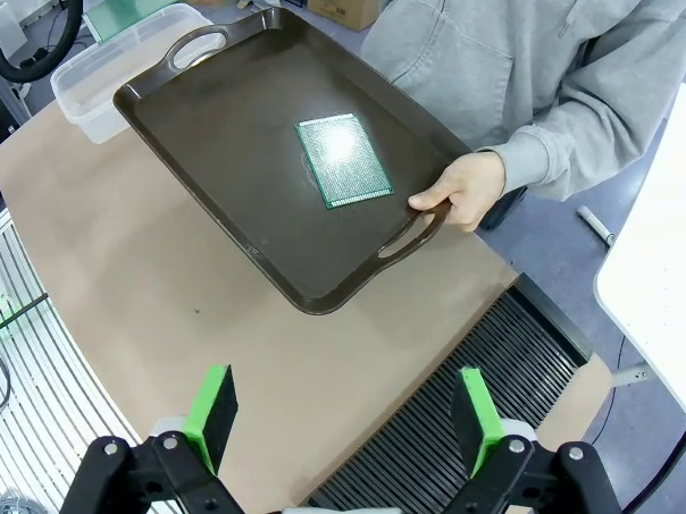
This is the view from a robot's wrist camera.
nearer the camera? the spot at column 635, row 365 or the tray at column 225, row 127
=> tray at column 225, row 127
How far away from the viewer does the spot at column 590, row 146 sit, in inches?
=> 18.7
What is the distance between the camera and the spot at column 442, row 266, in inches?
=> 24.7
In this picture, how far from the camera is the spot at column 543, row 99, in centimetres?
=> 53.2
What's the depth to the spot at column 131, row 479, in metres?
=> 0.085
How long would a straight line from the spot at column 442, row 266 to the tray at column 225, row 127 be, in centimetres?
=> 38.0
